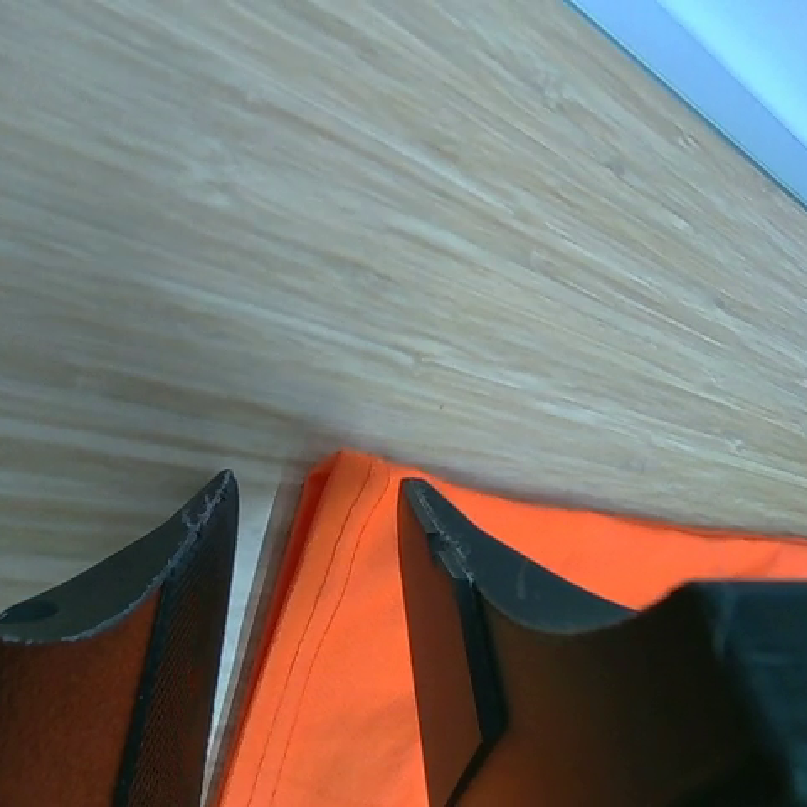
From the fingertips, the distance to the orange cloth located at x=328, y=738 comes to 8 centimeters.
